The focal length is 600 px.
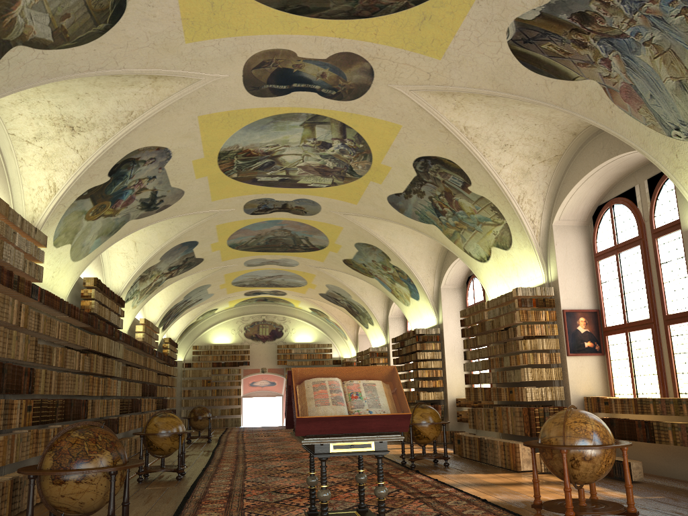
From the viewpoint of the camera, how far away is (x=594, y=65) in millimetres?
8828

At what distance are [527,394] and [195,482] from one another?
7.01m

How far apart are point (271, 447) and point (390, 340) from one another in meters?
10.1

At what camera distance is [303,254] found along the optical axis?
24606mm

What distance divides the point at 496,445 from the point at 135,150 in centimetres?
992

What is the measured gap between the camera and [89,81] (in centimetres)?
989

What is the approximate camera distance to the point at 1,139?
35.5 ft

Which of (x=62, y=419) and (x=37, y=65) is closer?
(x=37, y=65)

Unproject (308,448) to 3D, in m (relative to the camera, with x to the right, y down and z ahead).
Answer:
(-0.42, 2.12, 7.08)

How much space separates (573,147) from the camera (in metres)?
12.3

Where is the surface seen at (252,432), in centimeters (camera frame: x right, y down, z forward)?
(-438, 781, 2865)

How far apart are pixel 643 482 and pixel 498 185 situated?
21.0 ft

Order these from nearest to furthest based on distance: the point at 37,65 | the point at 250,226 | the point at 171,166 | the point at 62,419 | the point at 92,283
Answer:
the point at 37,65 < the point at 62,419 < the point at 171,166 < the point at 92,283 < the point at 250,226

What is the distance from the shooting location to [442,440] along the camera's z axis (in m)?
19.5

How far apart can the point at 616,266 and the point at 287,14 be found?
830 cm

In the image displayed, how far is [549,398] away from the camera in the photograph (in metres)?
12.5

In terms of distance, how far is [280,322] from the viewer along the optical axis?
37.6 metres

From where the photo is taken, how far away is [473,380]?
15414mm

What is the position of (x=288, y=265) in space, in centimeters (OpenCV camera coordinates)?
(-250, -19, 2691)

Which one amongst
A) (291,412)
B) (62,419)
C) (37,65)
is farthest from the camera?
(62,419)

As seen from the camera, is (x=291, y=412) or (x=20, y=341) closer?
(x=291, y=412)

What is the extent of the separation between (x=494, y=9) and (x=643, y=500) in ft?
24.8

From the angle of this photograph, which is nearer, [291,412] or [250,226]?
[291,412]
